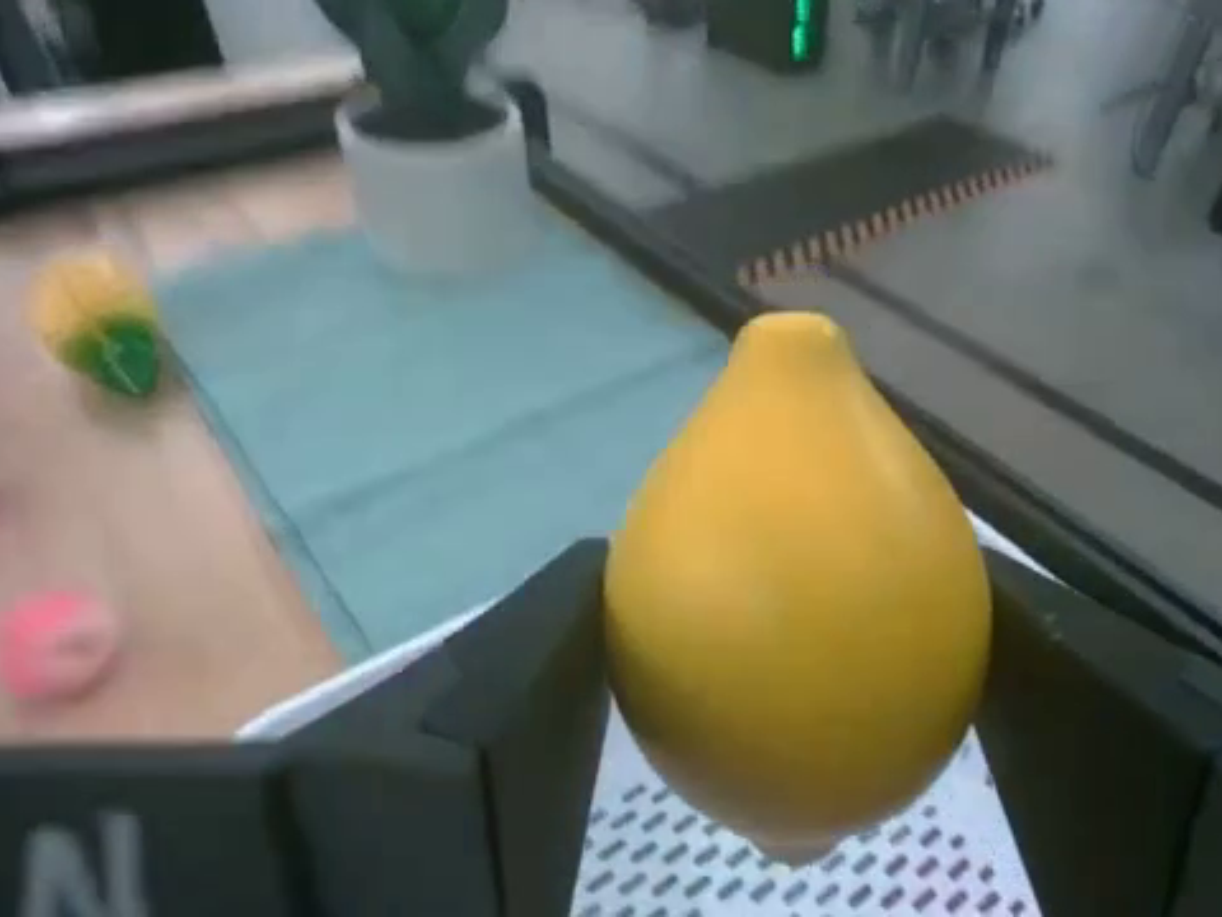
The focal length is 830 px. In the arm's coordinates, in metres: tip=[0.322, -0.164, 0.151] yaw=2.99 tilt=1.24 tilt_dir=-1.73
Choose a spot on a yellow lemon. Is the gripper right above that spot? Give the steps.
Yellow lemon: at (798, 584)
Where the gripper would land: (784, 593)
Error right in the image: about -0.002 m
Error up in the image: about -0.018 m
Image right, in the arm's axes = (cos(yaw), sin(yaw)) = (cos(2.99), sin(2.99)) = (-0.989, 0.151)
Image up, in the arm's axes = (-sin(yaw), cos(yaw)) = (-0.151, -0.989)
Move = error right * image right + error up * image up = -0.002 * (-0.989, 0.151) + (-0.018) * (-0.151, -0.989) = (0.005, 0.017) m
Target = tip + move = (0.322, -0.164) + (0.005, 0.017) = (0.327, -0.147) m
Length of the move = sqrt(0.005^2 + 0.017^2) = 0.018 m
Lined up (within 0.02 m)? 0.018 < 0.02, so yes
